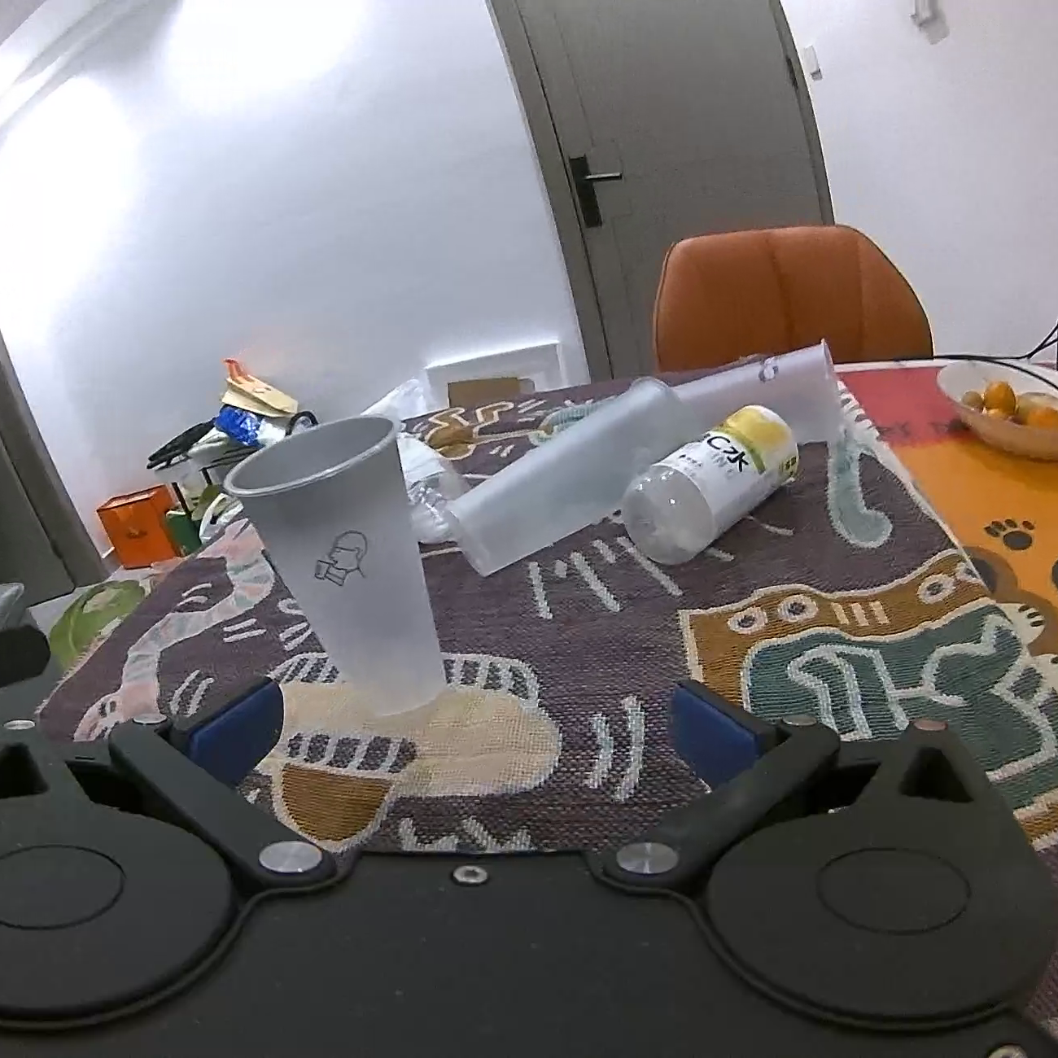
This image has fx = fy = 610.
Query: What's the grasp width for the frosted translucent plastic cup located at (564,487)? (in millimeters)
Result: 66
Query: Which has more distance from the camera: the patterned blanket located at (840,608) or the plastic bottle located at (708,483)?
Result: plastic bottle
